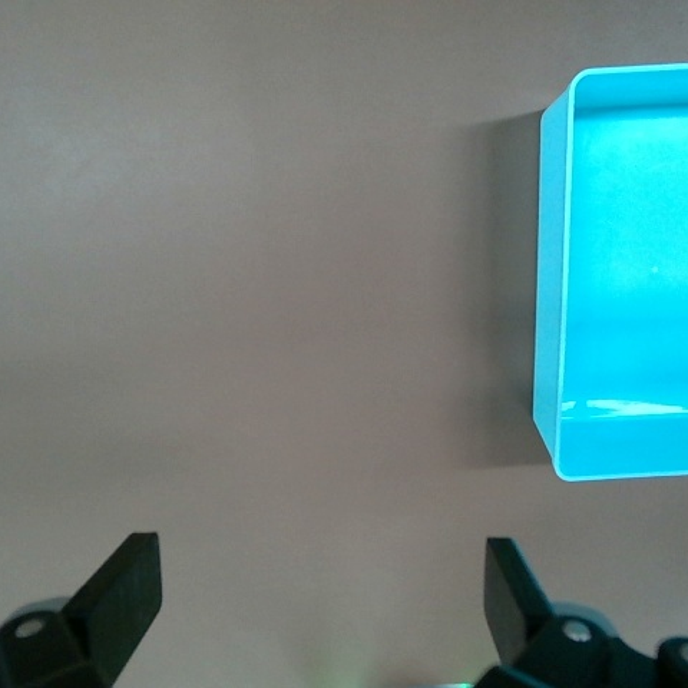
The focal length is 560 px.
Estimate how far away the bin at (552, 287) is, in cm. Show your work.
Actual size ≈ 28.6 cm
Edge pixels: (676, 63), (676, 475)
Apparent size = 475 - 63 = 412 px
Distance = focal length × actual size / apparent size = 560 × 28.6 / 412 = 38.9 cm
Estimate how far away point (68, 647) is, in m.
0.10
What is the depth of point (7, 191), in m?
0.45
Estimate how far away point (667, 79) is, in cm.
35.8
